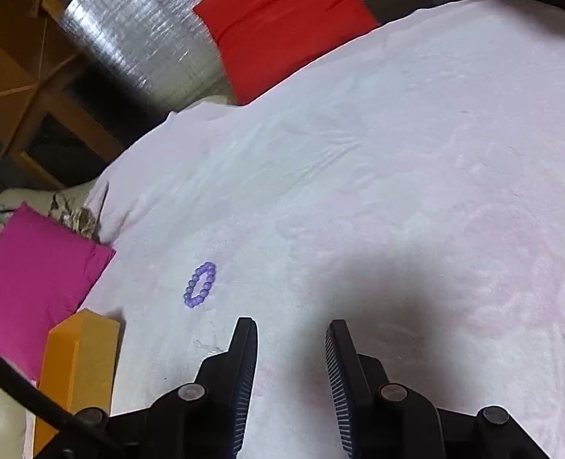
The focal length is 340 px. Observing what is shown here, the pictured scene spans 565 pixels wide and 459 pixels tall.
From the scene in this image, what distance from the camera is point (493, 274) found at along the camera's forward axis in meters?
0.206

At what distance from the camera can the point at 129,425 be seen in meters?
0.069

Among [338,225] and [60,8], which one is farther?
[60,8]

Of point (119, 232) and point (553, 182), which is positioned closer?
point (553, 182)

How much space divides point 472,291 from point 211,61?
3.442ft

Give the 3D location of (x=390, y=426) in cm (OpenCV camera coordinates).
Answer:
(2.6, 4.7, 6.9)

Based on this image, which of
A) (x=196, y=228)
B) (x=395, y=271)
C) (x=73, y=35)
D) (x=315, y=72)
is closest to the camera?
(x=395, y=271)

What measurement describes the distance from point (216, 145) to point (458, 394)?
613 mm

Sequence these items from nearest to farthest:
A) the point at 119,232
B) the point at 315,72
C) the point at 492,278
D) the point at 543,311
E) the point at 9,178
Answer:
1. the point at 543,311
2. the point at 492,278
3. the point at 315,72
4. the point at 119,232
5. the point at 9,178

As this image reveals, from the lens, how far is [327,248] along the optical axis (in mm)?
314

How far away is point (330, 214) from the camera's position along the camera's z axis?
338mm

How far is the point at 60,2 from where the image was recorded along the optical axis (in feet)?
2.669

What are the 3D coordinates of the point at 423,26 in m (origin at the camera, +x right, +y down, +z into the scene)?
(0.238, -0.349, 0.473)

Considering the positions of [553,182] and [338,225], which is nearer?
[553,182]

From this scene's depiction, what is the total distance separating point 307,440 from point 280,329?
0.102 m

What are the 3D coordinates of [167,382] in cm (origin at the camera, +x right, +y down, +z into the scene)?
(-13.1, 17.3, 34.4)

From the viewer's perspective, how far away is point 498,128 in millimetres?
270

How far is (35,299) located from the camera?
0.616 metres

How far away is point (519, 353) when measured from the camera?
164mm

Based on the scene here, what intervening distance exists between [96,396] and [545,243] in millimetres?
521

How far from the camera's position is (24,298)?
0.611 meters

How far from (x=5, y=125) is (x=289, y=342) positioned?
1.283m

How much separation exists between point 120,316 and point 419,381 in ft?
1.537
